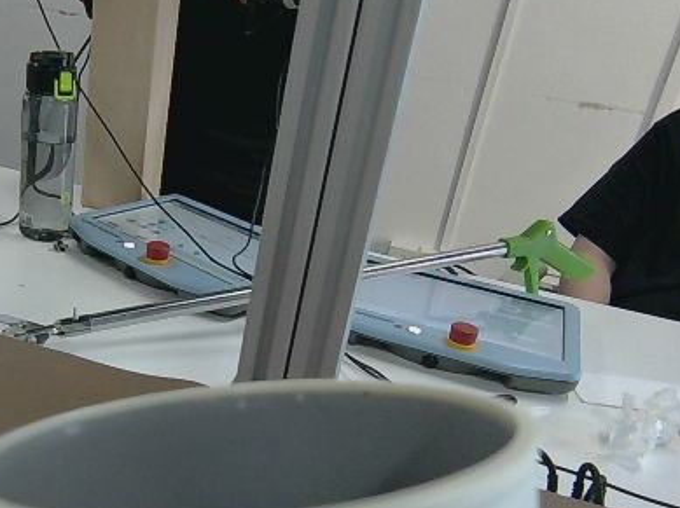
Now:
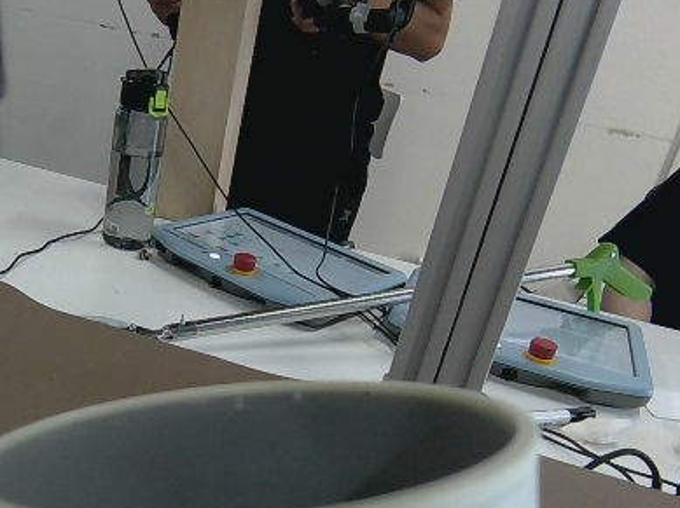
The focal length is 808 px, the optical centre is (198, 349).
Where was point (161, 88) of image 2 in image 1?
[66, 70]
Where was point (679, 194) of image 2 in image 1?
[636, 167]
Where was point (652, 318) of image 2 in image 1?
[611, 299]
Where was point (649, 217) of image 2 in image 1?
[607, 192]
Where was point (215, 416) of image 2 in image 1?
moved
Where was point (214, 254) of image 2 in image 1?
[128, 243]
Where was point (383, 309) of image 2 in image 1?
hidden
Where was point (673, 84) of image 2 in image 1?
[644, 55]
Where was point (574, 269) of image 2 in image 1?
[507, 248]
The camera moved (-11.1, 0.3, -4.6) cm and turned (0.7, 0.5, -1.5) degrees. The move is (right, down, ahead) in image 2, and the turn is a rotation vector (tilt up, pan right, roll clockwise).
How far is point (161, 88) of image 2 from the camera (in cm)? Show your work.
Same point in image 1: (66, 70)
Lens distortion: small
Without the rotation = (66, 70) rotated by (-0.7, -0.5, 1.5) degrees = (67, 77)
Parallax in x = 67 - 161 = -94 px
Pixels from centre = 67 - 198 = -131 px
Depth = (focal length * move right - pixels from centre * move ahead) / parallax = (808 * (-11.1) - (-131) * (-4.6)) / (-94) = (-8968.8 - 602.6) / (-94) = -9571.4 / (-94) = 101.8 cm
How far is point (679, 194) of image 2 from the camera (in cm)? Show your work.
Same point in image 1: (636, 167)
Lens distortion: small
Without the rotation = (636, 167) rotated by (-0.7, -0.5, 1.5) degrees = (630, 190)
Parallax in x = 630 - 679 = -49 px
Pixels from centre = 630 - 198 = 432 px
Depth = (focal length * move right - pixels from centre * move ahead) / parallax = (808 * (-11.1) - 432 * (-4.6)) / (-49) = (-8968.8 - (-1987.2)) / (-49) = -6981.6 / (-49) = 142.5 cm
